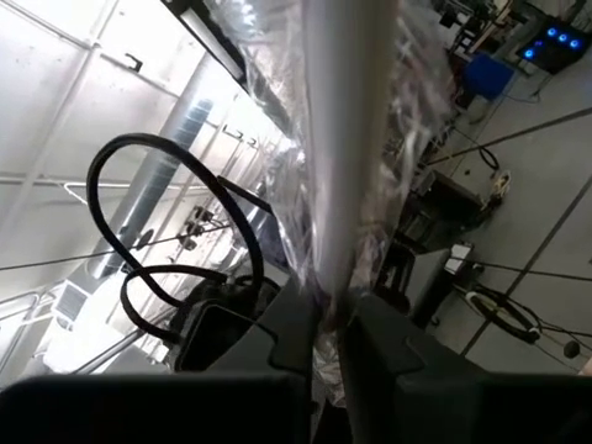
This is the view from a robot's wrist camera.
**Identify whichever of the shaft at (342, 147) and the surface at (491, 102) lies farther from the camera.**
The surface at (491, 102)

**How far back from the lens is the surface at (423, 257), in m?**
~1.14 metres

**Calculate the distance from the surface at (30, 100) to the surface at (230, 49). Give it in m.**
~1.29 metres

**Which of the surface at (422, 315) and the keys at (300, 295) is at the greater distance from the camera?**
Not in view

